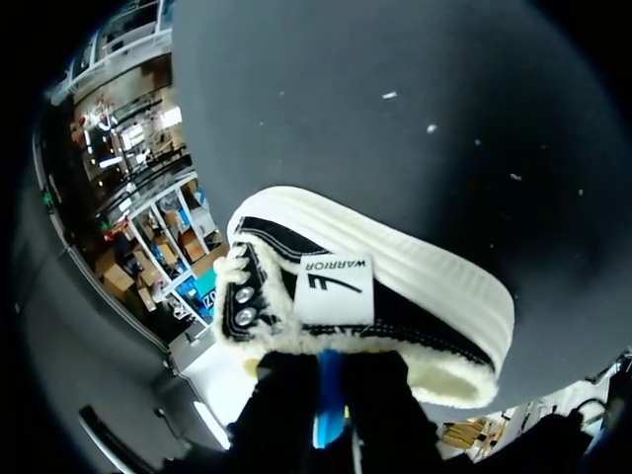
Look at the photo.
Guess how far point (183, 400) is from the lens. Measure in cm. 249.0
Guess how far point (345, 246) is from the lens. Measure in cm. 10.9
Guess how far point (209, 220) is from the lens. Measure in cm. 220.6
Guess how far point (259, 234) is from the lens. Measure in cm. 13.7
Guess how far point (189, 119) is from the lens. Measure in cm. 26.4
